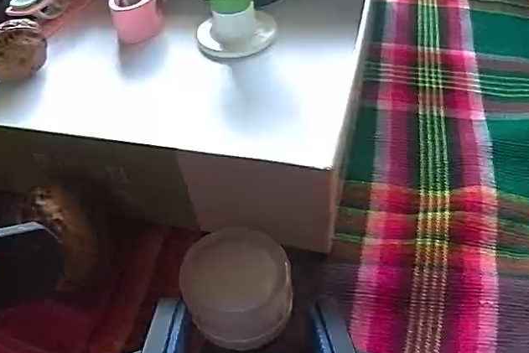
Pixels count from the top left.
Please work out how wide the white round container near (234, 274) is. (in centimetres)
2.6 cm
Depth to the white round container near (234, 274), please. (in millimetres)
121 mm
